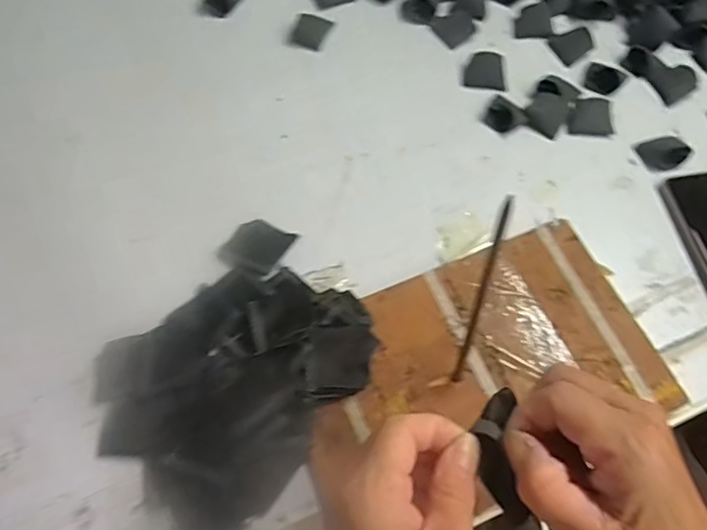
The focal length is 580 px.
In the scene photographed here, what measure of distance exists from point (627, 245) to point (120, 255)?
17.27 inches

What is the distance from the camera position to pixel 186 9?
64.2 centimetres

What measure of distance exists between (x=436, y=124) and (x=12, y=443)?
1.443 feet

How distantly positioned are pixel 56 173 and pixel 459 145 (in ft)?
1.226

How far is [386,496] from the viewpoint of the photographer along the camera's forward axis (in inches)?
9.29

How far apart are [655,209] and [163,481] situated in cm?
46.2

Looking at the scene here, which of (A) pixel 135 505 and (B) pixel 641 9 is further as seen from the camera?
(B) pixel 641 9

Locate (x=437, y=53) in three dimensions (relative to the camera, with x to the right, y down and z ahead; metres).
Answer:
(0.091, -0.228, 0.613)

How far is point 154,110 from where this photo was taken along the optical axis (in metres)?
0.578

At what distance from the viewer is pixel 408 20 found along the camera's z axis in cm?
63.6

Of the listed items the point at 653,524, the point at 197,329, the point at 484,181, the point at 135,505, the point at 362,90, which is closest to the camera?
the point at 653,524

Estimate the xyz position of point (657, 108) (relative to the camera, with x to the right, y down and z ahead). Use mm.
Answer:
(310, -160, 565)

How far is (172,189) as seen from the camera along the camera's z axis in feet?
1.771

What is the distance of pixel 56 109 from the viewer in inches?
22.89

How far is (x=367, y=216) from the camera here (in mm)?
519

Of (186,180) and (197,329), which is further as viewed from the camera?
(186,180)

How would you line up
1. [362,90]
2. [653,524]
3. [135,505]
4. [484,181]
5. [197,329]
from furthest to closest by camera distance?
[362,90] > [484,181] > [197,329] > [135,505] > [653,524]

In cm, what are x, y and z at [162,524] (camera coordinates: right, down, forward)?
(-12.6, 17.3, 40.9)

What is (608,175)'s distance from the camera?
0.537 m

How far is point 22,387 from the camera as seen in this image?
457 millimetres

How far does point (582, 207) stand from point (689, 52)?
251mm

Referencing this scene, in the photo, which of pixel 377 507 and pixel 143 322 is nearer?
pixel 377 507

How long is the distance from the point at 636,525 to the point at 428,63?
0.501 meters
